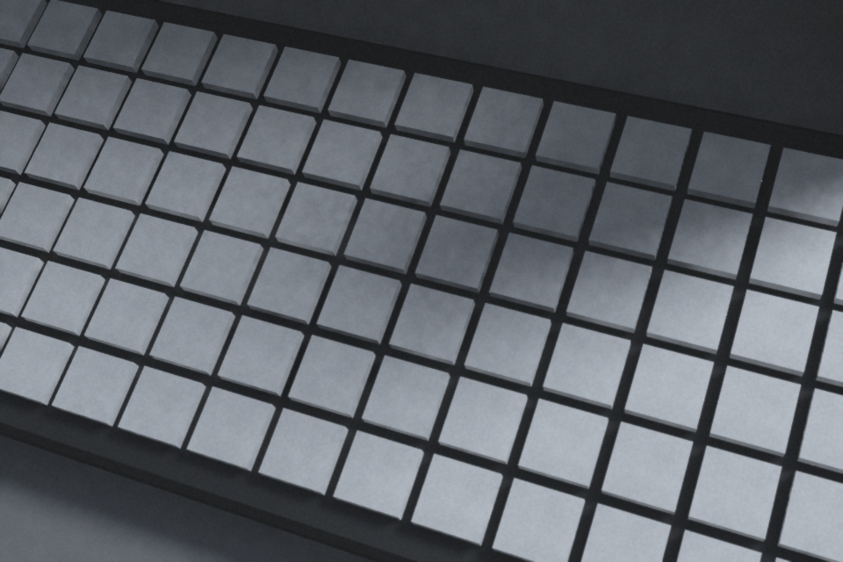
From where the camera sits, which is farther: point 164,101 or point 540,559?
point 164,101

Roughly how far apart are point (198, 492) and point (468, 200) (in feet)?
0.31

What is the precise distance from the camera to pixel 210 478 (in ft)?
0.85

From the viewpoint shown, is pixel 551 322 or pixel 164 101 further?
pixel 164 101

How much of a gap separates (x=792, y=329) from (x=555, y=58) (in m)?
0.10

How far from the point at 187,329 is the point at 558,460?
96 millimetres

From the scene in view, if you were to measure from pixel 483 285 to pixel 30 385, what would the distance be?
115 millimetres

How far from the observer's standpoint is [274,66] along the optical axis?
0.993ft

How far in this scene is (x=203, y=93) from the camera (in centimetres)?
29.9

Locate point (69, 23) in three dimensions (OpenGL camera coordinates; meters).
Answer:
(-0.101, 0.074, -0.317)

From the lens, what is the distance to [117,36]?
1.024 ft

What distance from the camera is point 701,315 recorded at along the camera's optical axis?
0.826 feet

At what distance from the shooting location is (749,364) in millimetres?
248

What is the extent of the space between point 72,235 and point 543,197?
123 millimetres

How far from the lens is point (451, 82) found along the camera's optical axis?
287 mm

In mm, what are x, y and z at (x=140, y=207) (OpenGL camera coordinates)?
(-75, 19, -292)

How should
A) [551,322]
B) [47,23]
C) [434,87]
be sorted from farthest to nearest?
1. [47,23]
2. [434,87]
3. [551,322]

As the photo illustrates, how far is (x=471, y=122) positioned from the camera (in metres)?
0.28

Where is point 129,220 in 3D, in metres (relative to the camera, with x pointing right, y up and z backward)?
(-0.077, 0.016, -0.289)

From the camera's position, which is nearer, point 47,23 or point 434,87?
point 434,87

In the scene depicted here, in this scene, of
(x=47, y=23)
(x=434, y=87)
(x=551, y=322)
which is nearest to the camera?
(x=551, y=322)

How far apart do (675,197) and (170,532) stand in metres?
0.15

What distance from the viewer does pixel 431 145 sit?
281 millimetres
